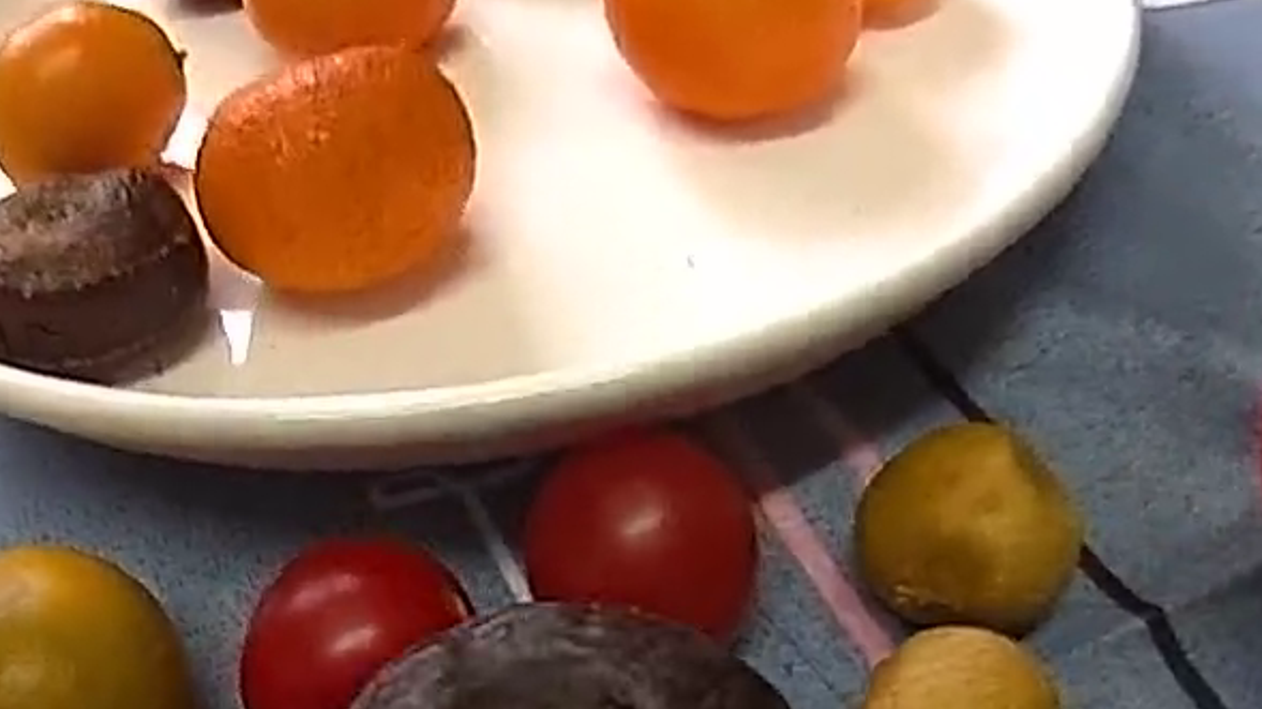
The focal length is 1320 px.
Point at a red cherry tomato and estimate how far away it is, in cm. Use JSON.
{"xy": [645, 521], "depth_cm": 15.7}
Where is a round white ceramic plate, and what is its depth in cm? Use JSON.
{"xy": [635, 270], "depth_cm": 20.9}
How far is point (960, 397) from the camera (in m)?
0.192
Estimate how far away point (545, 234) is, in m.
0.217
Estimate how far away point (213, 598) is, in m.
0.185
